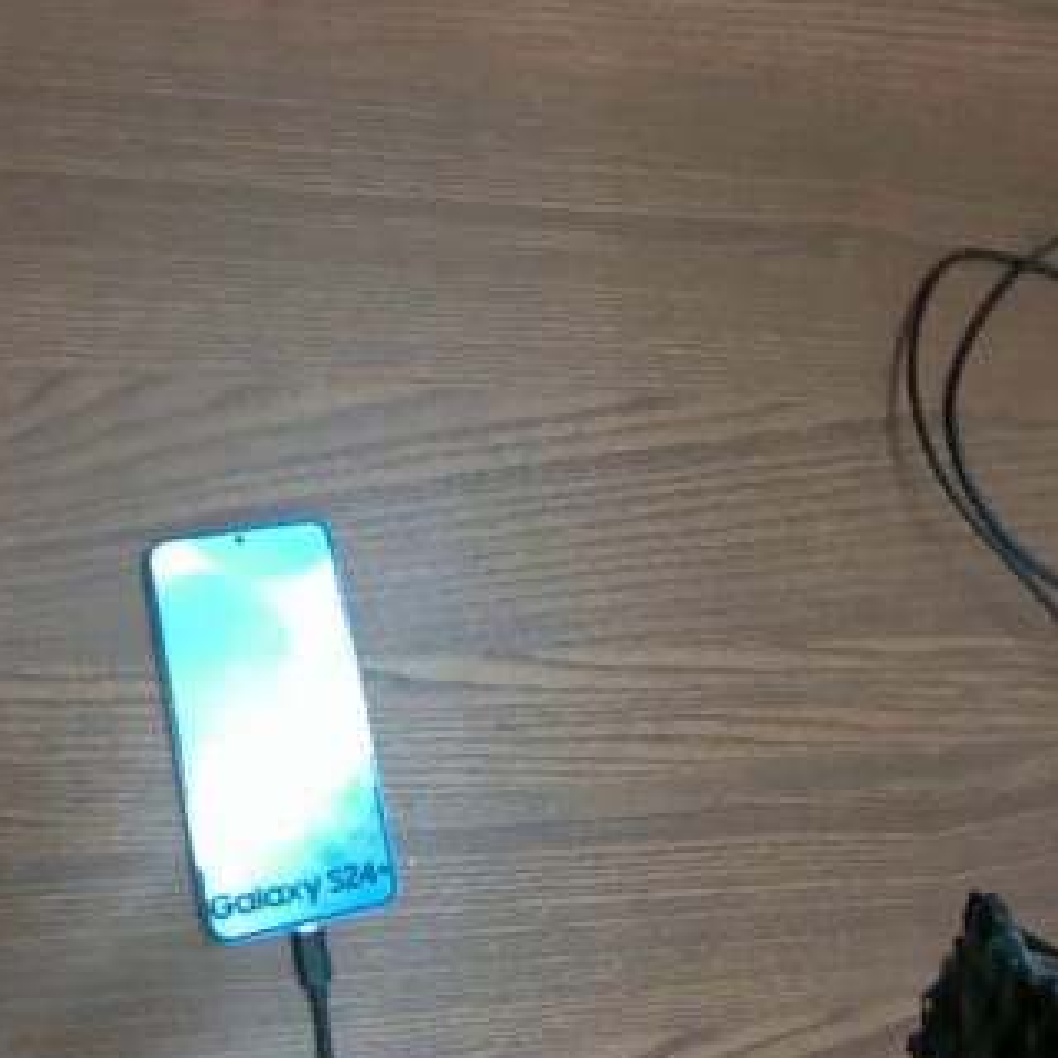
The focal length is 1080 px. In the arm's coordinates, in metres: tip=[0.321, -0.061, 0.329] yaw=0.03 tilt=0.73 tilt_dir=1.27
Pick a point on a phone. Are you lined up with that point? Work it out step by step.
Phone: at (249, 603)
Spot straight below the gripper: (186, 869)
Offset right in the picture ~ 0.018 m
Offset up in the picture ~ 0.103 m
Picture right, in the arm's axes = (cos(yaw), sin(yaw)) = (cos(0.03), sin(0.03)) = (1.000, 0.030)
Picture up, in the arm's axes = (-sin(yaw), cos(yaw)) = (-0.030, 1.000)
Move = offset right * picture right + offset up * picture up = 0.018 * (1.000, 0.030) + 0.103 * (-0.030, 1.000) = (0.015, 0.104) m
Goal = tip + move = (0.321, -0.061) + (0.015, 0.104) = (0.336, 0.043) m
Length of the move = sqrt(0.015**2 + 0.104**2) = 0.105 m
Lined up (within 0.02 m)? 0.105 >= 0.02, so no
